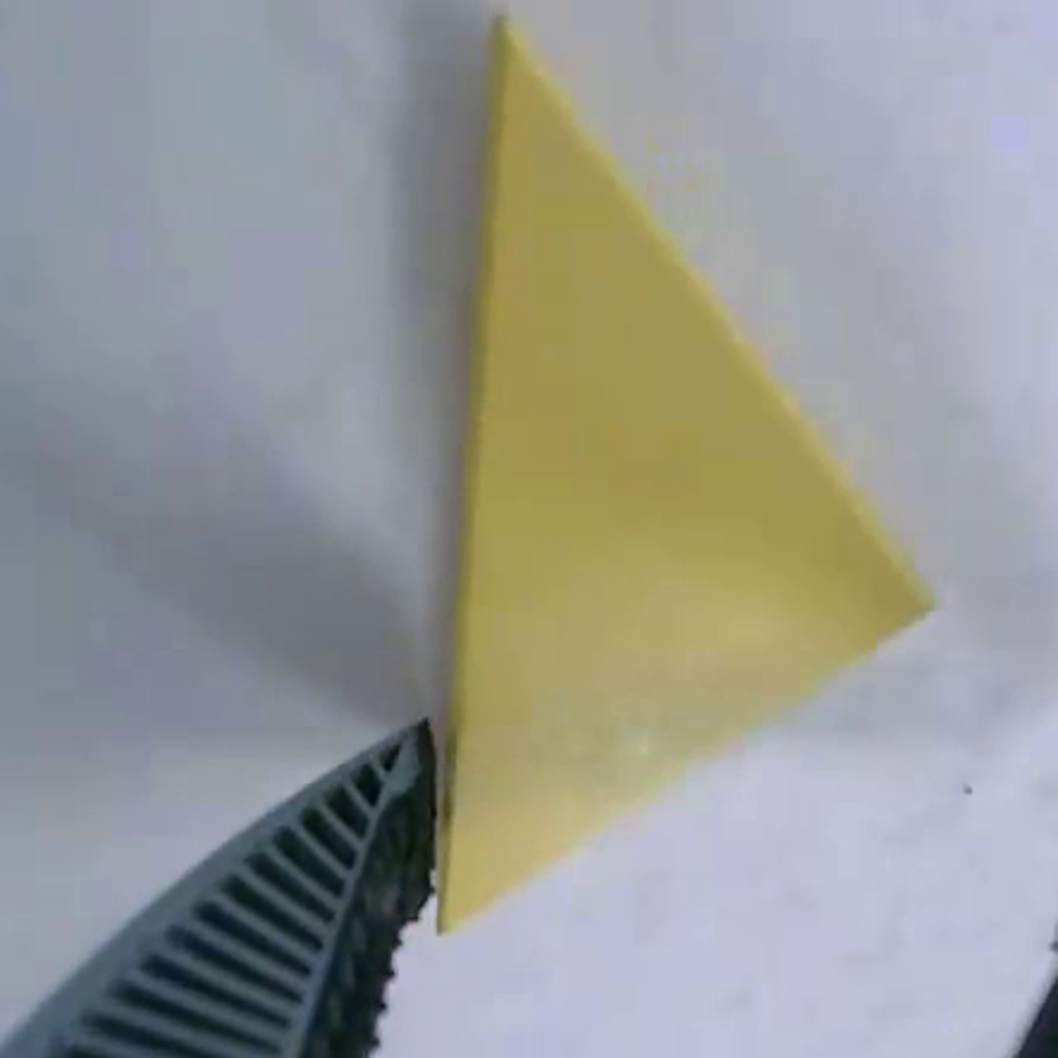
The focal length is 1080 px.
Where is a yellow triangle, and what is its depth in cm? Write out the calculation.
Location: (677, 562)
Edges: (469, 473), (858, 498)
Size in pixels = √((858 − 469)² + (498 − 473)²) = 390 px
Physical size ≈ 4.2 cm
Depth = focal length × physical size / size in pixels = 1080 × 4.2 / 390 = 11.6 cm
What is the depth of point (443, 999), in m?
0.148
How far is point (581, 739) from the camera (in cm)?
12.8
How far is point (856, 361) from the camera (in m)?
0.111
